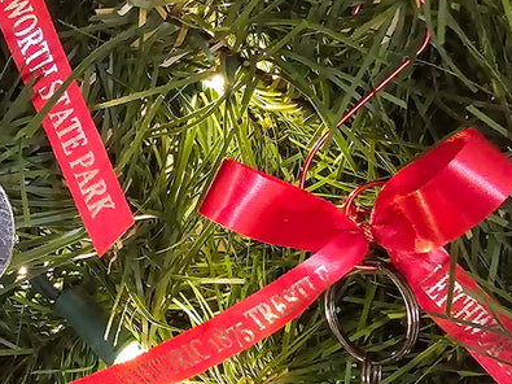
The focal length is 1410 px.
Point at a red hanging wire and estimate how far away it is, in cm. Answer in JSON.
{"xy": [363, 101], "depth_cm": 30.8}
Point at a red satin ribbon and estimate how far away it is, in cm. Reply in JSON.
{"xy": [425, 266], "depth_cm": 32.5}
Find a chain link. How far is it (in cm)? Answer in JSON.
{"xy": [372, 367], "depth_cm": 32.9}
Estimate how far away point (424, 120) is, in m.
0.332
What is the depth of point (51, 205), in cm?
33.9
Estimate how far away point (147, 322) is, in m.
0.353
